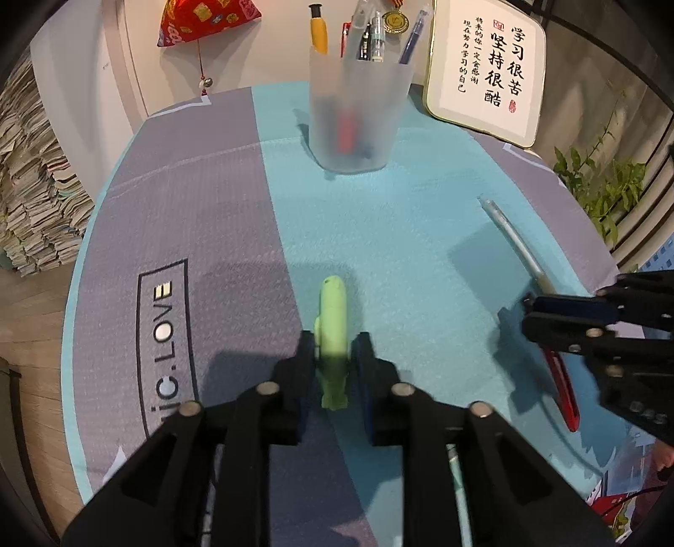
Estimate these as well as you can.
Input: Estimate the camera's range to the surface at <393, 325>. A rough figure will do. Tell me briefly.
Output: The surface at <393, 325> sits about 14 cm away.
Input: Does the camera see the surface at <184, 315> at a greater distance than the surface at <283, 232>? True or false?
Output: false
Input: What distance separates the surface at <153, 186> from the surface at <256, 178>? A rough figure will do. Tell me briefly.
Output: Roughly 10 cm.
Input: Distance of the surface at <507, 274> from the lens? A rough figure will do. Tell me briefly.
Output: Around 16 cm.
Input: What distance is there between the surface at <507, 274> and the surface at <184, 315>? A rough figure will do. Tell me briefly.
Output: Roughly 22 cm in a straight line.
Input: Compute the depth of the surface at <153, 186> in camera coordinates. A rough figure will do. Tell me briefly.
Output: I'd estimate 18 cm.
